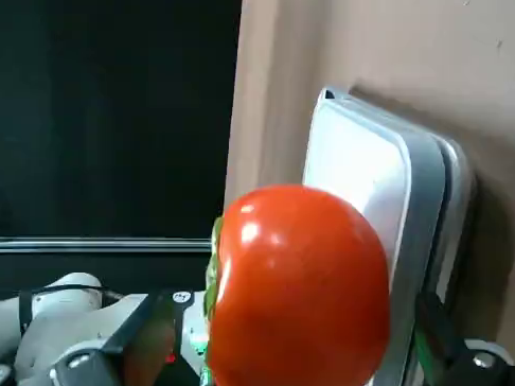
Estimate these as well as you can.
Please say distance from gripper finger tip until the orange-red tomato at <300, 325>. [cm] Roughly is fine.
Approx. 3 centimeters.
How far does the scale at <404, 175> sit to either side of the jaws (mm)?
40 millimeters right.
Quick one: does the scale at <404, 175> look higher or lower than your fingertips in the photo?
Higher.
